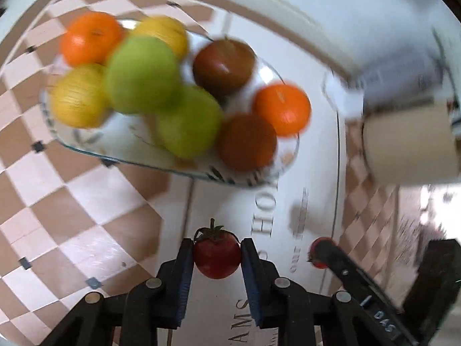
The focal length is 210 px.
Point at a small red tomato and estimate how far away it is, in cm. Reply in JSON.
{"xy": [216, 257], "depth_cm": 10.9}
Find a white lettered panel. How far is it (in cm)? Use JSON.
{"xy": [231, 314], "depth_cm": 20.7}
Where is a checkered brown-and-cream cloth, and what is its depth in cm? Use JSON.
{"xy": [47, 197], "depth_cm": 14.2}
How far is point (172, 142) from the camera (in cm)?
14.4
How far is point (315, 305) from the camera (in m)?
0.07
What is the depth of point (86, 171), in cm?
15.9
